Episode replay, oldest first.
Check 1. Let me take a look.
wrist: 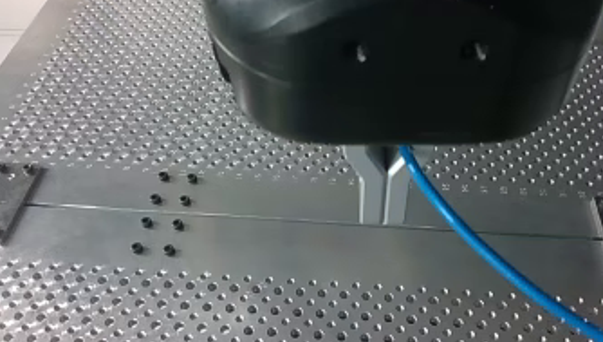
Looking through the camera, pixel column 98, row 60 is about 28.6 inches away.
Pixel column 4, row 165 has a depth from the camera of 23.8 inches.
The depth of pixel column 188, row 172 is 23.4 inches.
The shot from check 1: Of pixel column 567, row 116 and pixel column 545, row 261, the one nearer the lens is pixel column 545, row 261.
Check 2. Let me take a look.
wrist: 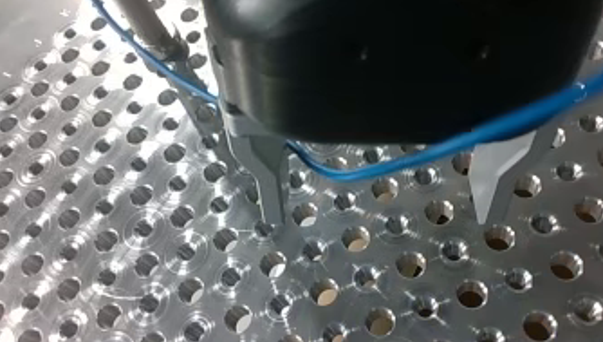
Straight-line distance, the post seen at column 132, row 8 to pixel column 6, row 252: 4.0 inches.
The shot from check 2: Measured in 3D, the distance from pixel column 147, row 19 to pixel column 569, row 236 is 6.9 inches.
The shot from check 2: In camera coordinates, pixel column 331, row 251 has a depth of 7.0 inches.
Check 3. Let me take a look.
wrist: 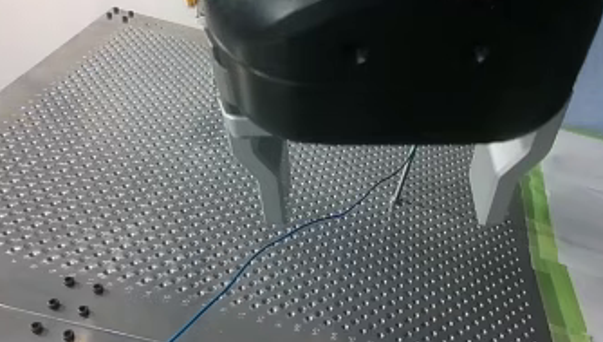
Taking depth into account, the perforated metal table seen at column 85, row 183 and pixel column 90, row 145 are 3.2 inches apart.
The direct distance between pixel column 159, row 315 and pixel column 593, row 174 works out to 31.1 inches.
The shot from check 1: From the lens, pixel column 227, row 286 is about 19.6 inches away.
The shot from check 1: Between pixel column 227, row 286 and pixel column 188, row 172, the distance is 5.9 inches.
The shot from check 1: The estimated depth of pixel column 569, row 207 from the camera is 21.3 inches.
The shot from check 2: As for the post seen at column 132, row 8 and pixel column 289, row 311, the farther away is the post seen at column 132, row 8.
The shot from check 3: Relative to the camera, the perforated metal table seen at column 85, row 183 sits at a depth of 27.7 inches.
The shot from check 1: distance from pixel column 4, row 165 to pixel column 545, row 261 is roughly 22.0 inches
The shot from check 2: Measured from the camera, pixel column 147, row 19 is 8.9 inches away.
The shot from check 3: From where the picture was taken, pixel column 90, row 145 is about 30.1 inches away.
